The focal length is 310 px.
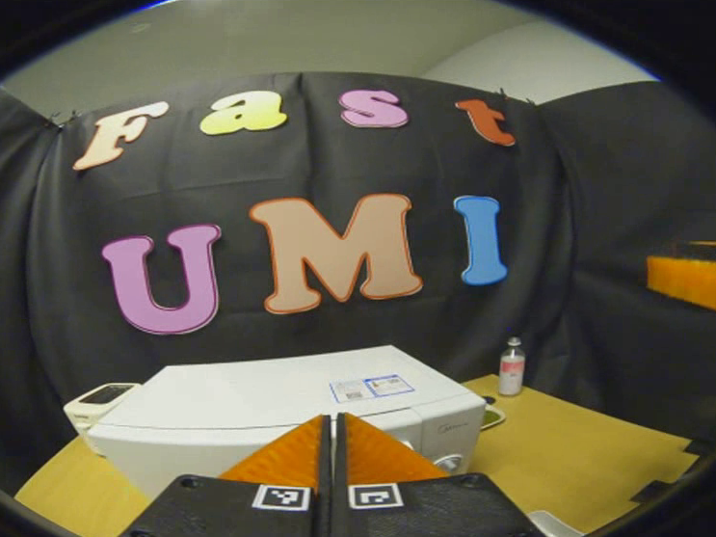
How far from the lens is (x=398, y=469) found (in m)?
0.083

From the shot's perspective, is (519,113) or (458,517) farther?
(519,113)

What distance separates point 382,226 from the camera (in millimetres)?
689

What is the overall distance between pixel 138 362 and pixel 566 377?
110.0 cm

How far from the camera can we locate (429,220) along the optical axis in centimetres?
70.4

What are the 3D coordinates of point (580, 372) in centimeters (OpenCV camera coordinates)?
(63.5, 30.0, 64.8)

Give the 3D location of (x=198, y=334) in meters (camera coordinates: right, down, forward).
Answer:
(-0.354, 0.159, 0.600)

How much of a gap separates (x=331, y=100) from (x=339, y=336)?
0.676m

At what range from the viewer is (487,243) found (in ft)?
2.311

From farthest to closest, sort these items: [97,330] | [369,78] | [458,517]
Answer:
1. [369,78]
2. [97,330]
3. [458,517]

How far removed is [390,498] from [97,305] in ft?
2.539

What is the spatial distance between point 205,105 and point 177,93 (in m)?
0.108

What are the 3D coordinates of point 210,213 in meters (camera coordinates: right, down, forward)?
(-0.324, -0.147, 0.622)

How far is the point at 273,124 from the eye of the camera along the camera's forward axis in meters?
0.670

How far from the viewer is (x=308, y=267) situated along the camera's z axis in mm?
659

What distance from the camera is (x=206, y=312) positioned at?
602 mm

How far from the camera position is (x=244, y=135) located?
2.118ft

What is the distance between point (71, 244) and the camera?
0.508 meters

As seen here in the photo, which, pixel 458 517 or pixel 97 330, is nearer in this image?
pixel 458 517

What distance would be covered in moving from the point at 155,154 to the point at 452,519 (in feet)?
2.734

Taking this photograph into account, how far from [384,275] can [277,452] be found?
0.596 meters

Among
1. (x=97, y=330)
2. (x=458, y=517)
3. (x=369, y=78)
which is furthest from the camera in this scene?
(x=369, y=78)

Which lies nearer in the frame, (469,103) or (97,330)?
(97,330)
